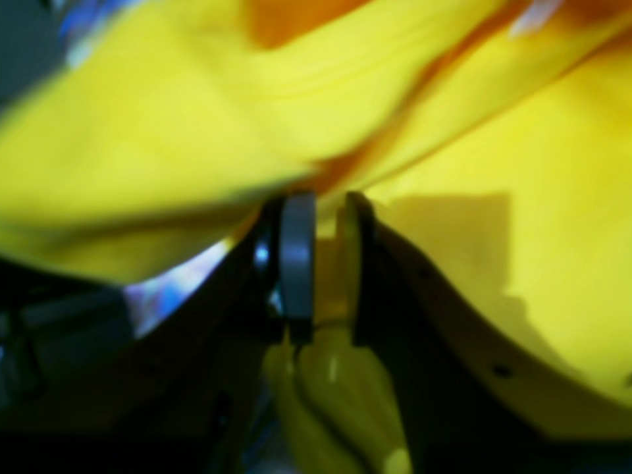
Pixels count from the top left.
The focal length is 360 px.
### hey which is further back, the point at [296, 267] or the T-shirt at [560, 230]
the T-shirt at [560, 230]

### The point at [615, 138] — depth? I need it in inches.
5.1 in

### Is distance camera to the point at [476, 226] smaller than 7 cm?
no

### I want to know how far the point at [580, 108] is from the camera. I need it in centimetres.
13.1 cm

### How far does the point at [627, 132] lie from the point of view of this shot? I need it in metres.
0.128 m

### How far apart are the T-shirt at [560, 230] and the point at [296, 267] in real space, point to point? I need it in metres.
0.106 m

